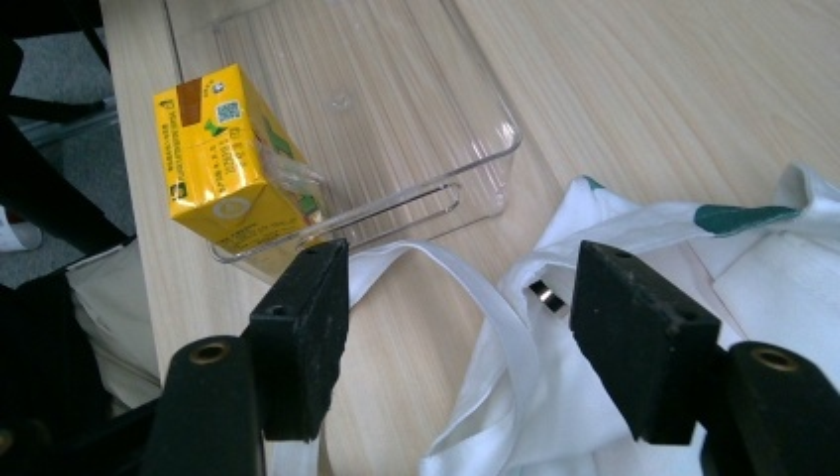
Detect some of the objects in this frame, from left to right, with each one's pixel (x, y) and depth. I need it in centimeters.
1. white fabric bag: [109, 298], 37.5 cm
2. yellow juice box: [234, 177], 16.7 cm
3. clear plastic tray: [409, 127], 30.4 cm
4. white fabric bag: [529, 403], 18.3 cm

